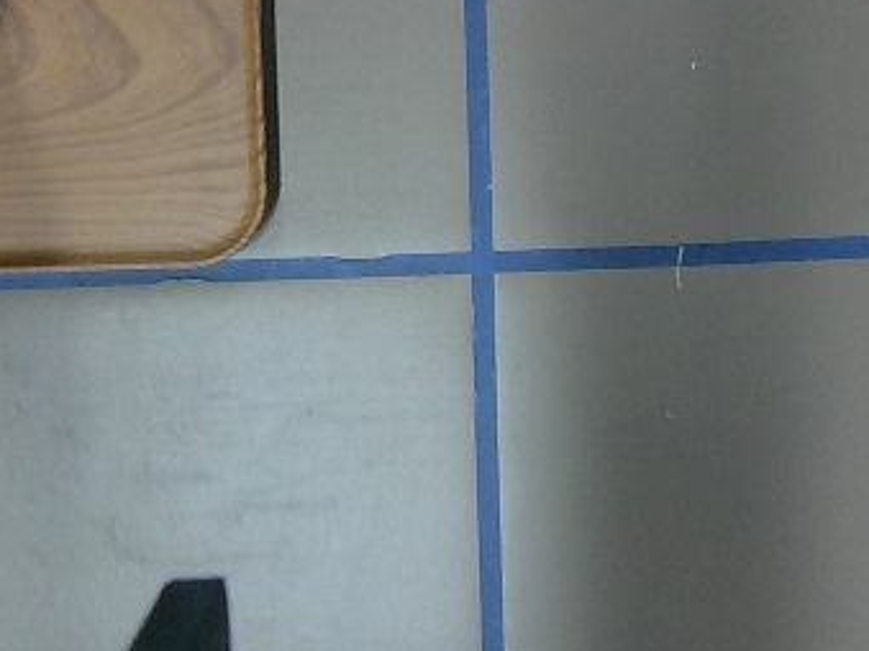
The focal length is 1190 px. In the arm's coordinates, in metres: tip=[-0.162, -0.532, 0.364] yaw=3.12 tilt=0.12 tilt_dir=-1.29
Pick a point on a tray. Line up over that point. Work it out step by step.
Tray: pixel (101, 139)
Going straight down, the gripper lands at: (550, 310)
Error right in the image ≈ -0.200 m
Error up in the image ≈ 0.077 m
Image right, in the arm's axes = (cos(yaw), sin(yaw)) = (cos(3.12), sin(3.12)) = (-1.000, 0.022)
Image up, in the arm's axes = (-sin(yaw), cos(yaw)) = (-0.022, -1.000)
Move = error right × image right + error up × image up = -0.200 × (-1.000, 0.022) + 0.077 × (-0.022, -1.000) = (0.198, -0.081) m
New position = tip + move = (-0.162, -0.532) + (0.198, -0.081) = (0.036, -0.613) m
Distance to move = √(0.198² + (-0.081)²) = 0.214 m
Lined up before moving (within 0.02 m)? 0.214 ≥ 0.02, so no
